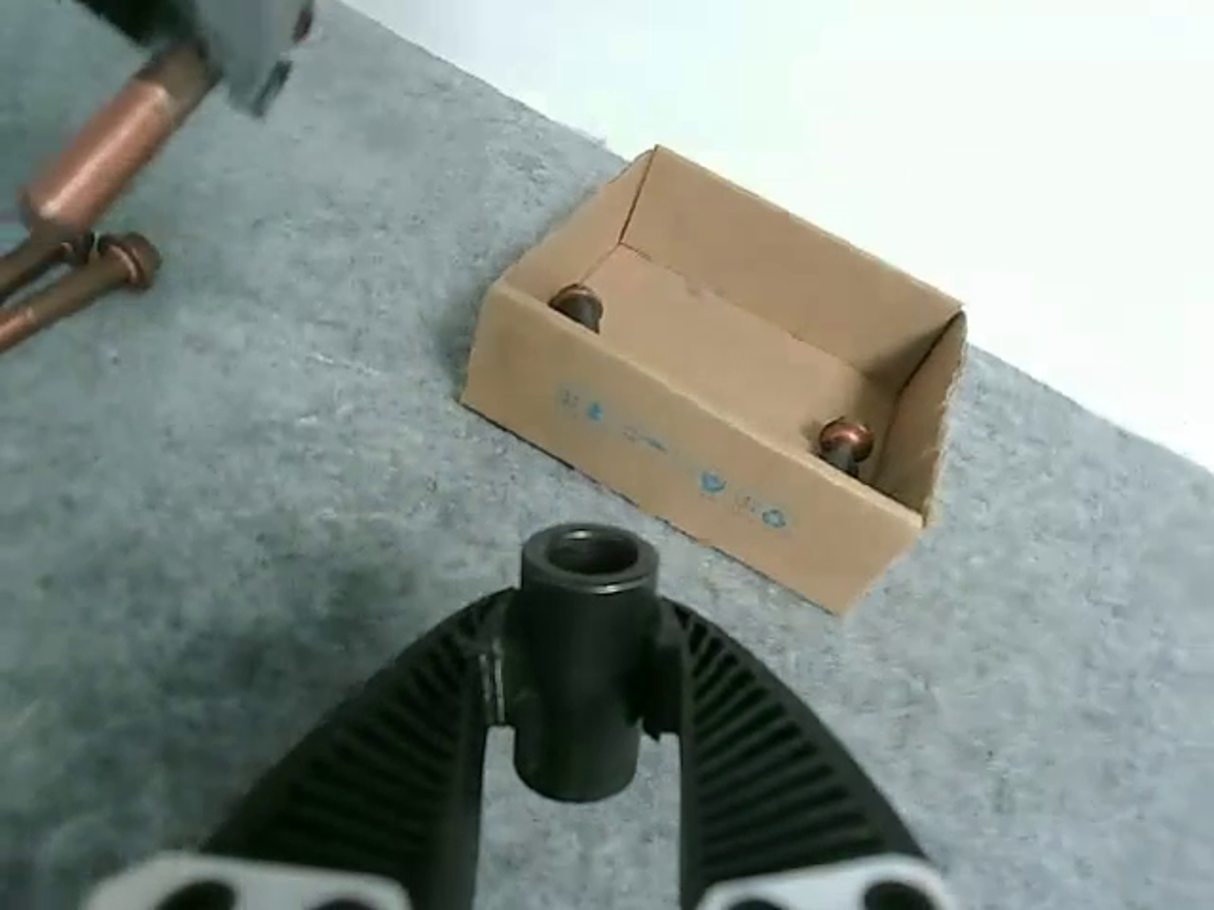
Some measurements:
object width the brown cardboard box: 15.7 centimeters
lens-to-brown cardboard box distance: 39.2 centimeters
